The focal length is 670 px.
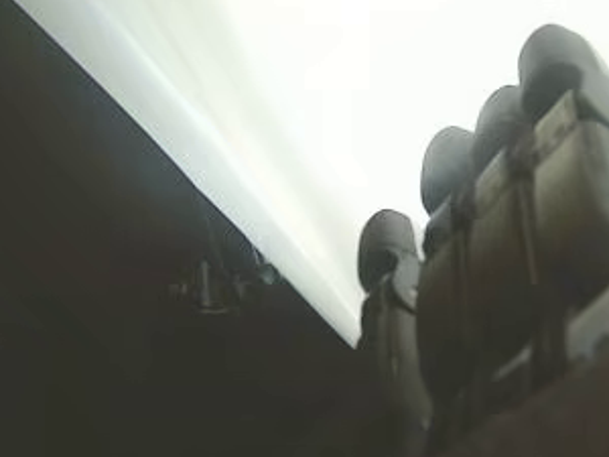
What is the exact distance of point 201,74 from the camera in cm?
53.6

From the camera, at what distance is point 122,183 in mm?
594

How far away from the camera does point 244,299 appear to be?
0.65m

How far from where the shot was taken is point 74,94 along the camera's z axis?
56.7cm

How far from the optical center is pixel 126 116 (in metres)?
0.58

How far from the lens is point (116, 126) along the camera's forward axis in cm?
58.2

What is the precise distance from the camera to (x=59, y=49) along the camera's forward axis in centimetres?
55.7
